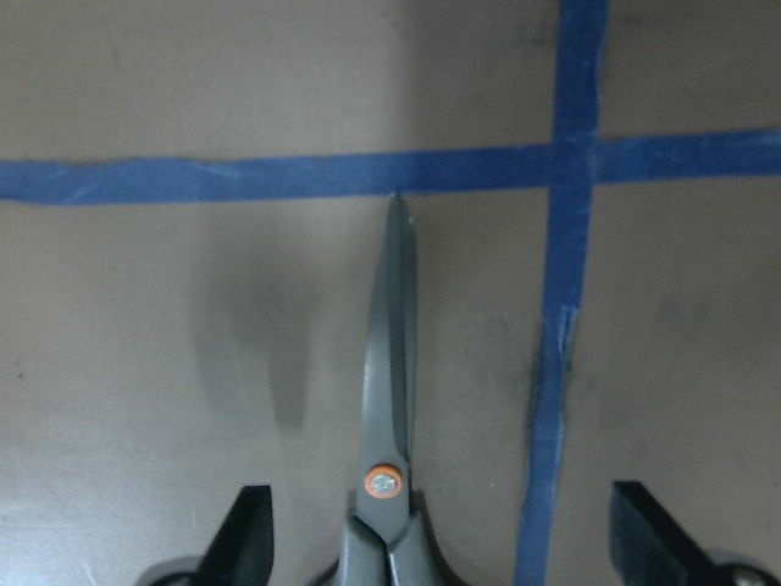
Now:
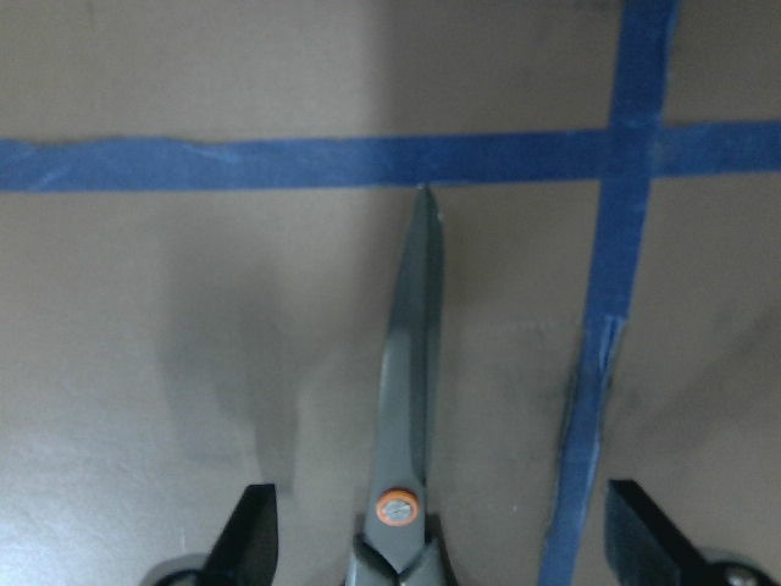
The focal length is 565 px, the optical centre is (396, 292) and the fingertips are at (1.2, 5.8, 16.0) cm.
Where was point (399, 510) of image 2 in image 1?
[385, 483]
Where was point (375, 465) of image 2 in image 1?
[363, 443]
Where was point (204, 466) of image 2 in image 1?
[212, 447]
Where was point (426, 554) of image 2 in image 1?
[411, 526]
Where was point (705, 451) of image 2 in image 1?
[660, 430]
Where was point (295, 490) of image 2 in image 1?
[294, 468]
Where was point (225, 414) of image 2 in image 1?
[231, 398]
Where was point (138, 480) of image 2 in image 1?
[154, 461]
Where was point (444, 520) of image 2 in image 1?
[428, 496]
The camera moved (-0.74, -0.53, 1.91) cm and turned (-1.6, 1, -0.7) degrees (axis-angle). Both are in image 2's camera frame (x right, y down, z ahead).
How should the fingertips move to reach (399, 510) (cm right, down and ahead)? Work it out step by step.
In image 1: (385, 483)
Lens distortion: small
Corrected for the turn = (385, 483) rotated by (1.6, -1, 0.7) degrees = (373, 465)
Parallax in y = 465 - 510 = -45 px
Pixels from centre = 465 - 292 = 173 px
Depth = (focal length * move down - pixels from centre * move ahead) / parallax = (565 * (-0.53) - 173 * 1.91) / (-45) = (-299.45 - 330.43) / (-45) = -629.88 / (-45) = 14.0 cm
Right of the camera = (x - centre x) * depth / focal length = (399 - 396) * 14.0 / 565 = 0.1 cm
Down from the camera = (y - centre y) * depth / focal length = (510 - 292) * 14.0 / 565 = 5.4 cm
From the fingertips = (right, down, depth) - fingertips = (0.1, 5.4, 14.0) - (1.2, 5.8, 16.0) = (-1.1, -0.4, -2.0) cm
Between the fingers? yes
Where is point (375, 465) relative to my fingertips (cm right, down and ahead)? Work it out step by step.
In image 1: (363, 443)
Lens distortion: small
Corrected for the turn = (363, 443) rotated by (1.6, -1, 0.7) degrees = (352, 426)
Parallax in y = 426 - 465 = -39 px
Pixels from centre = 426 - 292 = 134 px
Depth = (focal length * move down - pixels from centre * move ahead) / parallax = (565 * (-0.53) - 134 * 1.91) / (-39) = (-299.45 - 255.94) / (-39) = -555.39 / (-39) = 14.2 cm
Right of the camera = (x - centre x) * depth / focal length = (375 - 396) * 14.2 / 565 = -0.5 cm
Down from the camera = (y - centre y) * depth / focal length = (465 - 292) * 14.2 / 565 = 4.3 cm
From the fingertips = (right, down, depth) - fingertips = (-0.5, 4.3, 14.2) - (1.2, 5.8, 16.0) = (-1.7, -1.5, -1.8) cm
Between the fingers? maybe
